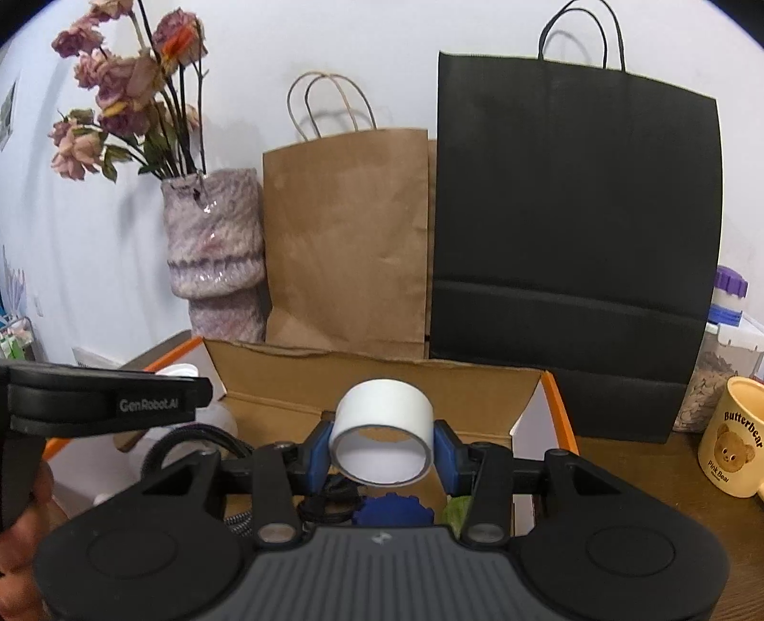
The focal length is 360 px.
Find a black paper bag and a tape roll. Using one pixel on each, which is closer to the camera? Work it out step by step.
Black paper bag: at (579, 212), depth ≈ 22.9 cm
Tape roll: at (375, 443), depth ≈ 14.5 cm
Depths: 14.5 < 22.9
Closer to the camera: tape roll
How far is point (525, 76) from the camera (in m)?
0.202
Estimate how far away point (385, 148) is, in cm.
31.0
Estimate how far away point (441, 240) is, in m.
0.276
